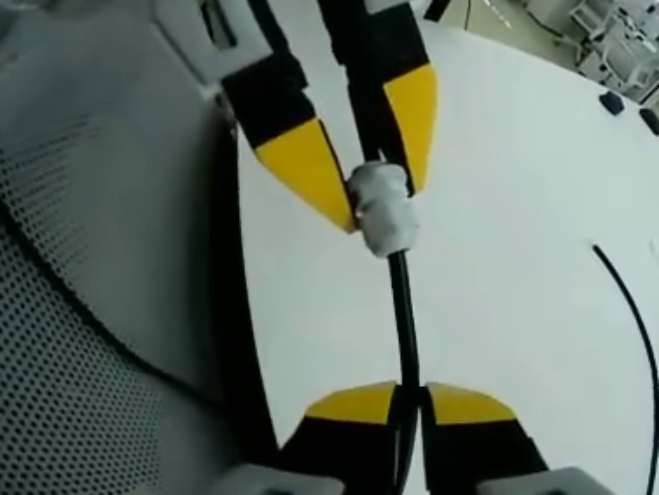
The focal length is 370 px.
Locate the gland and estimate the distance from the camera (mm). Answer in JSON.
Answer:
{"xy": [381, 210], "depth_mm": 113}

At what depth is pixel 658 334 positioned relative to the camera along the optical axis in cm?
32.5

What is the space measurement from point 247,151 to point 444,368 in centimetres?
23.0

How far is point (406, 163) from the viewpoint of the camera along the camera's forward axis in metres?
0.119

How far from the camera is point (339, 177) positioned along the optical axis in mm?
112

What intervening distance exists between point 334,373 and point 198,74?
197 millimetres

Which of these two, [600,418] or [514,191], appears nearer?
[600,418]

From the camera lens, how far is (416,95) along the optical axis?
0.108 meters

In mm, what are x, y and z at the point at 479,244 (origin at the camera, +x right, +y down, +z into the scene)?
(136, -2, 317)

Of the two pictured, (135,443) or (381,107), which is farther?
(135,443)

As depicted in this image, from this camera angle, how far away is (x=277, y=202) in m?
0.283

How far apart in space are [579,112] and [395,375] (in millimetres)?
616

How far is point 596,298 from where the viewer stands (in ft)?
1.064

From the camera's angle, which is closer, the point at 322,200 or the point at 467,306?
the point at 322,200

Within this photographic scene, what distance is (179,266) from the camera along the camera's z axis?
0.242 meters

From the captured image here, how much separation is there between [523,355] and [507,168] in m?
0.222

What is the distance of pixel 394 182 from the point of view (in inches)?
4.49

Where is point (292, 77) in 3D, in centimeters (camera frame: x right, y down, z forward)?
(-1.2, -4.6, 9.5)

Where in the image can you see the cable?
(402, 313)
